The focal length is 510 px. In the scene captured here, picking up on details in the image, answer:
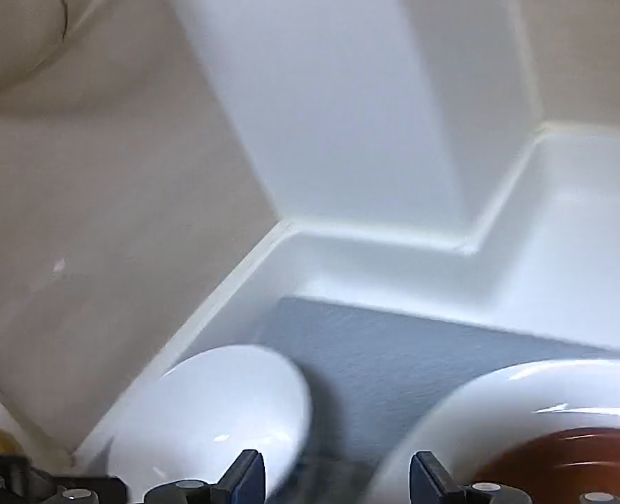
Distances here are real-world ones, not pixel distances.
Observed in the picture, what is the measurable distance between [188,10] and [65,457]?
28.0cm

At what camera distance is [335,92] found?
0.915 feet

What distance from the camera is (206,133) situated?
0.329 meters

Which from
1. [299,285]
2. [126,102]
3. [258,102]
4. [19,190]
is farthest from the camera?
[299,285]

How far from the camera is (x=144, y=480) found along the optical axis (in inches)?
9.37

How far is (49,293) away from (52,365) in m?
0.041

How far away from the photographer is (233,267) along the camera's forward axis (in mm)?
357

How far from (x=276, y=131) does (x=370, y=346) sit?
0.476 feet

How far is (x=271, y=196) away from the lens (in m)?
0.372

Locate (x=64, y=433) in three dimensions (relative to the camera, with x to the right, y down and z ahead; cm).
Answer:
(-14.8, 10.2, 27.3)

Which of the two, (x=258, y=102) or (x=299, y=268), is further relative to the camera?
(x=299, y=268)

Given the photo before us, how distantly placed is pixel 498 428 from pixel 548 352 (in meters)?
0.066

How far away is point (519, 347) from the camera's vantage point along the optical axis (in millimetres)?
264

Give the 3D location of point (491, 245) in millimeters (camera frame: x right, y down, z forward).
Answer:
(109, -6, 303)

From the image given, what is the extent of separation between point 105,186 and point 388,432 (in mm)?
207

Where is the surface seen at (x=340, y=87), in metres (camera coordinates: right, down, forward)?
(0.016, -0.090, 0.273)

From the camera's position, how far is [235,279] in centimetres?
35.2

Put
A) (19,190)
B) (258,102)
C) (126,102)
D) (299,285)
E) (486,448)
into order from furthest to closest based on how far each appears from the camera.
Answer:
(299,285), (258,102), (126,102), (19,190), (486,448)

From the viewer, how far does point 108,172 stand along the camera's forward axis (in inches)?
11.12

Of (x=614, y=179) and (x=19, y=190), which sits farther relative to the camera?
(x=614, y=179)

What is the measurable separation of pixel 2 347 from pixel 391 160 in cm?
23.8

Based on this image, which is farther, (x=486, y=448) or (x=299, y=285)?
(x=299, y=285)

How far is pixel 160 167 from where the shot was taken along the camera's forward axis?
0.308 metres
